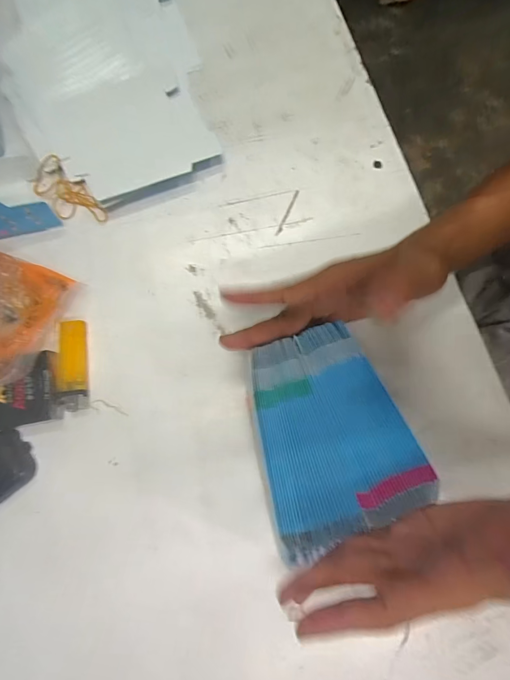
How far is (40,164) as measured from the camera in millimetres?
360

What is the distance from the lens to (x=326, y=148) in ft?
1.196

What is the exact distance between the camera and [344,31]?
38.7cm

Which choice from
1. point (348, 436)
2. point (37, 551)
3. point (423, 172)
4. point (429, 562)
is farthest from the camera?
point (423, 172)

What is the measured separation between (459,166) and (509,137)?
0.147 meters

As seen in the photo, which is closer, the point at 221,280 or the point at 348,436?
the point at 348,436

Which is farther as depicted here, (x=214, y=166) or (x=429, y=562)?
(x=214, y=166)

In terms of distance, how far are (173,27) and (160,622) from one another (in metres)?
0.571

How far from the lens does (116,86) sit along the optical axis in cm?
36.7

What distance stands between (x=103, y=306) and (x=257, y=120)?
24.5cm

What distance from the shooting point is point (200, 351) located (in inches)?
12.99

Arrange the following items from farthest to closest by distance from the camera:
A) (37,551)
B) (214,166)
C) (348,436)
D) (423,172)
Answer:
(423,172) > (214,166) > (37,551) > (348,436)

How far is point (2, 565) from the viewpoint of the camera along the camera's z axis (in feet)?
0.985

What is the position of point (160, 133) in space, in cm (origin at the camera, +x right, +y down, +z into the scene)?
(-9.8, -21.4, 37.1)

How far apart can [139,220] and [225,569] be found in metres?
0.326

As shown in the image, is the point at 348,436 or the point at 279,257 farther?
the point at 279,257

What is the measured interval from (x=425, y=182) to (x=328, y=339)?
3.313 ft

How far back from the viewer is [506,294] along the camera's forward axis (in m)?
0.362

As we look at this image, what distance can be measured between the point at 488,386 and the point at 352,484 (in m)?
0.164

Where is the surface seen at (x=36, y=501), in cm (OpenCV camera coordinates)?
(-18.8, 13.9, 30.9)

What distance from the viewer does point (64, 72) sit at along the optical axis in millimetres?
370

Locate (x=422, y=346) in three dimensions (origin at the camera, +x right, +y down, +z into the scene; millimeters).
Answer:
(153, 6, 328)

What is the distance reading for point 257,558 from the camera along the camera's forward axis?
29.5cm
